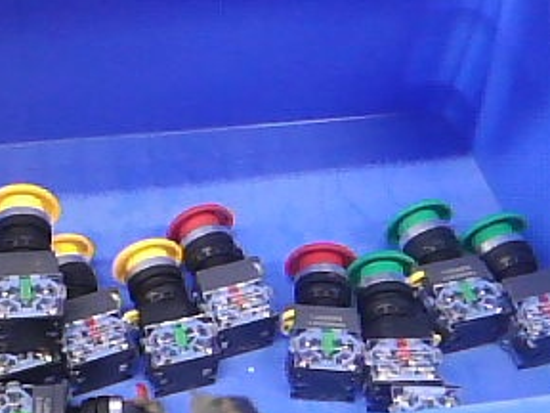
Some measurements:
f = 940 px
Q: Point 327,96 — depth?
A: About 592 millimeters
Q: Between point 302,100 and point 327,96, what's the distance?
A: About 16 millimeters
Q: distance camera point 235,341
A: About 465 millimeters
